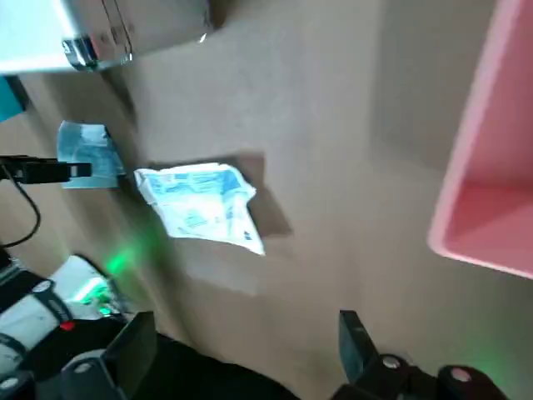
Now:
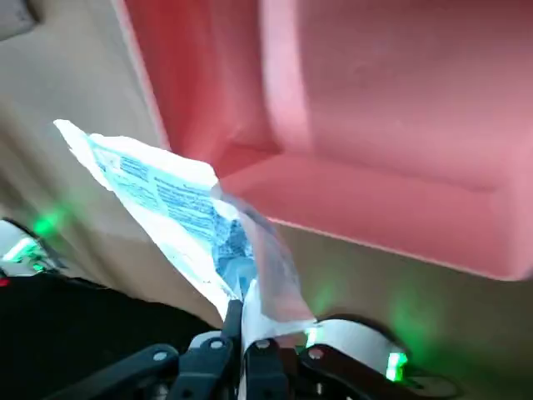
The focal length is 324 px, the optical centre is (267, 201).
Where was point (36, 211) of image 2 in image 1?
[116, 248]
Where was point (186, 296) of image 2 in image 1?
[278, 361]
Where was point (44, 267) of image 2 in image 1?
[111, 312]
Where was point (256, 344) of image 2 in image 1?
on the gripper
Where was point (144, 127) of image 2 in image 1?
[307, 156]
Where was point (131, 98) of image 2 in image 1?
[302, 119]
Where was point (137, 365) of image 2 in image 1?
on the gripper
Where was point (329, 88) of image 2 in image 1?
out of view
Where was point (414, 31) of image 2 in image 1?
out of view
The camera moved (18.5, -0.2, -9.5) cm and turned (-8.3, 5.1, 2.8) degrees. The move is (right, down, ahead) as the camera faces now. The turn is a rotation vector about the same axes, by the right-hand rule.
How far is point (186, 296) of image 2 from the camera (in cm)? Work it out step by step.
Match in image 1: (278, 361)
Lens distortion: small
With the camera's turn undone = (278, 361) rotated by (8.3, -5.1, -2.8) degrees = (256, 306)
Parallax in x = 256 - 186 = 70 px
Pixels from centre = 256 - 267 = -11 px
Depth = (focal length · move right - pixels from centre · move ahead) / parallax = (324 · 18.5 - (-11) · (-9.5)) / 70 = (5994 - 104.5) / 70 = 5889.5 / 70 = 84.1 cm
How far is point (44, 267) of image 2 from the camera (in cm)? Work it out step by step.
Match in image 1: (111, 312)
Lens distortion: small
With the camera's turn undone = (111, 312) rotated by (8.3, -5.1, -2.8) degrees = (86, 274)
Parallax in x = 86 - 44 = 42 px
Pixels from centre = 86 - 267 = -181 px
Depth = (focal length · move right - pixels from centre · move ahead) / parallax = (324 · 18.5 - (-181) · (-9.5)) / 42 = (5994 - 1719.5) / 42 = 4274.5 / 42 = 101.8 cm
